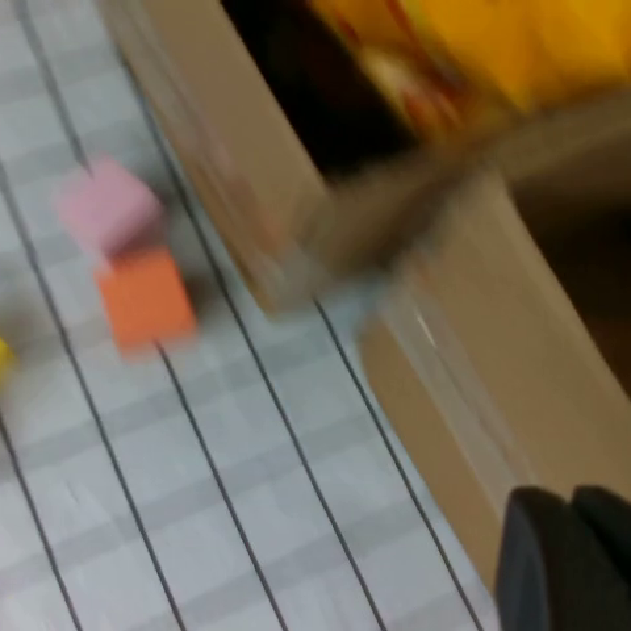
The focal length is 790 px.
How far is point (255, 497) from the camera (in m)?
0.364
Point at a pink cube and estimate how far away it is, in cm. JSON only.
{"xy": [109, 209], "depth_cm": 35.8}
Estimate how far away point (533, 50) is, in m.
0.252
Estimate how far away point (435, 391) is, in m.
0.296
